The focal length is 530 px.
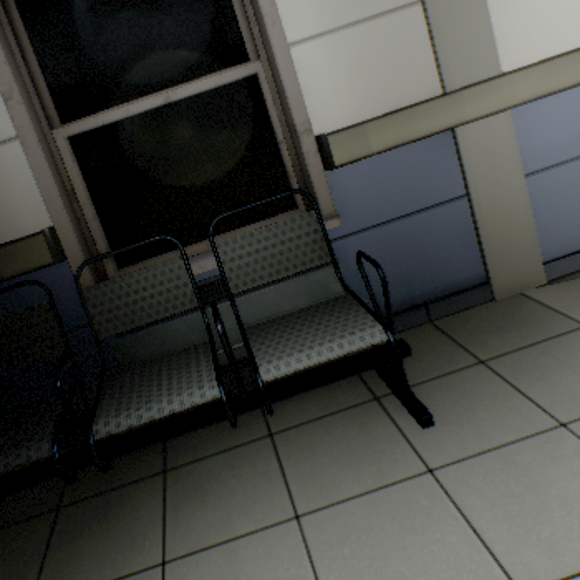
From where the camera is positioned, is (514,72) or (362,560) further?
(514,72)

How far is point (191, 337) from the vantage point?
2.66 meters

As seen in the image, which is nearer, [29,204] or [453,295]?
[29,204]

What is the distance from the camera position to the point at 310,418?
254 cm

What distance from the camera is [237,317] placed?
251 cm

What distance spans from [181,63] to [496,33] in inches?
61.7

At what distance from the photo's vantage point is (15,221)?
95.0 inches

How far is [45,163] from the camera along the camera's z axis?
234 cm

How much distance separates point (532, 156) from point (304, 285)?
1.37m

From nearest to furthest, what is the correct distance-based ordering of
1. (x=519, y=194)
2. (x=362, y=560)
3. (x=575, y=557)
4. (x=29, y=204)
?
1. (x=575, y=557)
2. (x=362, y=560)
3. (x=29, y=204)
4. (x=519, y=194)

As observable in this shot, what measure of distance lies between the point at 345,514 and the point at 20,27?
8.30 feet

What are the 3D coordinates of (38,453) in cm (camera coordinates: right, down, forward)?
(-95, 61, 197)

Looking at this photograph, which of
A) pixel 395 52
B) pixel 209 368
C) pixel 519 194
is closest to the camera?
pixel 209 368

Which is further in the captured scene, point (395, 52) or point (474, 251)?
point (474, 251)

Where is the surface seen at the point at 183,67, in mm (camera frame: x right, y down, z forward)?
(-544, -1139, 2526)

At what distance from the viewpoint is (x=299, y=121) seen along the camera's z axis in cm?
255

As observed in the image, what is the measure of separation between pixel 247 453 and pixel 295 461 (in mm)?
237

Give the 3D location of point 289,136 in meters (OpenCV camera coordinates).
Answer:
(-0.01, -0.80, 2.68)

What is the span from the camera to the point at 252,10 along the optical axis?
2.44 metres

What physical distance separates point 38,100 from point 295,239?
143 cm

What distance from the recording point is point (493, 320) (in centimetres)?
291

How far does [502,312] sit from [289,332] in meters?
1.27

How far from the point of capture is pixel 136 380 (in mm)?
2256
